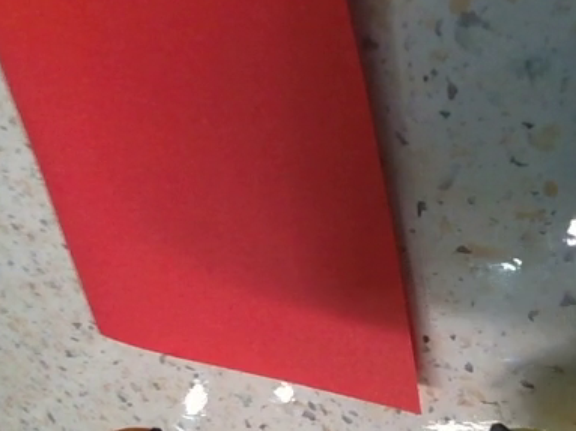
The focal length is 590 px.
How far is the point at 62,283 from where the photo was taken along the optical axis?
16.8 centimetres

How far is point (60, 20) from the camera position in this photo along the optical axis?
4.72 inches

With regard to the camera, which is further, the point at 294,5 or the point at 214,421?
the point at 214,421

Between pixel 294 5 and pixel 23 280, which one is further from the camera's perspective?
pixel 23 280

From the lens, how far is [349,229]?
9.9 centimetres

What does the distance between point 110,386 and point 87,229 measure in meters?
0.06

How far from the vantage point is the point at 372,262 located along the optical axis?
0.325 ft

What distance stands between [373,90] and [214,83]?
3.1 cm

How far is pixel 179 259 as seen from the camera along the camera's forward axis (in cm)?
13.0

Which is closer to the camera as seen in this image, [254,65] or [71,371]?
[254,65]

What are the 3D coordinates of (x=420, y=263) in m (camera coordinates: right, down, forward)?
(0.021, 0.008, 0.094)

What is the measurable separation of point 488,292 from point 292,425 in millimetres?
64

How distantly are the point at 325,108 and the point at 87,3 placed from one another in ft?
0.17

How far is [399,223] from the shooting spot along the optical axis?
93 mm

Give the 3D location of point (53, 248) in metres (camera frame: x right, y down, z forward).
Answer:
(-0.063, 0.009, 0.162)

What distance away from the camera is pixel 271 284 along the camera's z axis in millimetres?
116

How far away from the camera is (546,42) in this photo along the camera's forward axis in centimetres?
7.0

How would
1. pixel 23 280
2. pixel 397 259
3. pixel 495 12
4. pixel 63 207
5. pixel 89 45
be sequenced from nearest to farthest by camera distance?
pixel 495 12 < pixel 397 259 < pixel 89 45 < pixel 63 207 < pixel 23 280

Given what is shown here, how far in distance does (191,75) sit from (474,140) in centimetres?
5.1

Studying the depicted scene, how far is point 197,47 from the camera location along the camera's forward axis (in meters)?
0.10

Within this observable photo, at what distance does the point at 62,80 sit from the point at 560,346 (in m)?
0.11

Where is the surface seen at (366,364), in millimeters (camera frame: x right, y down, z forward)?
(15, 28, 110)

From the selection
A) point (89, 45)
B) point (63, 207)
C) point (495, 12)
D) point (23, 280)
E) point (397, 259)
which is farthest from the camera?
point (23, 280)
